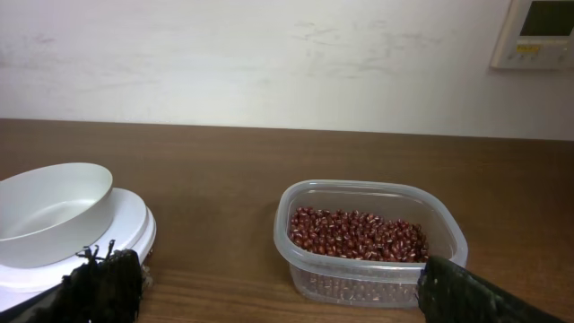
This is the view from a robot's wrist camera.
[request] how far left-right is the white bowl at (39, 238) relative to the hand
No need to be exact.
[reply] That's 20 cm left.
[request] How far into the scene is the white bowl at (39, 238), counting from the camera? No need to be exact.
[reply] The white bowl at (39, 238) sits about 23 cm away.
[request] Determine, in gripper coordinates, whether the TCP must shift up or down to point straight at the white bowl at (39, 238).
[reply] In gripper coordinates, pointing straight at the white bowl at (39, 238) requires the gripper to move down.
